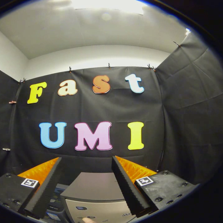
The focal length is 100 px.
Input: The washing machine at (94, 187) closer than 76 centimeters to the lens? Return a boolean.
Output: True
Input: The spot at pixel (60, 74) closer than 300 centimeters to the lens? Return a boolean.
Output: True
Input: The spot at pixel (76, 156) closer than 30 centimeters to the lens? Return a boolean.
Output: False
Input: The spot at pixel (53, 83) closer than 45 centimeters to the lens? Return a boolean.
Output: False
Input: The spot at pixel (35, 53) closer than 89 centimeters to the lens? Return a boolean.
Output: False
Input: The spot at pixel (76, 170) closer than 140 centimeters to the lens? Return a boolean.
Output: True
